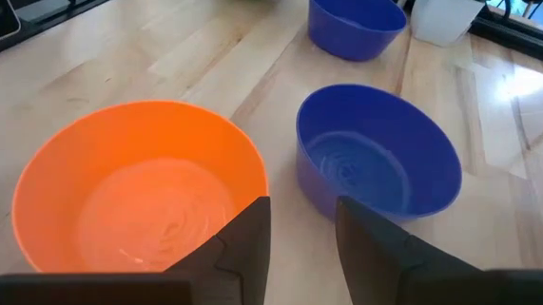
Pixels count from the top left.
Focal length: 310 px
<question>Check: the point at column 14, row 106 nearer than 100 millimetres to camera?</question>
<answer>No</answer>
<question>What's the range from the camera to the point at column 97, row 0? [mm]</question>
<answer>334 millimetres</answer>
<question>Is the blue bowl at column 379, row 163 more than 360 millimetres from where the picture was taken?</question>
<answer>No</answer>
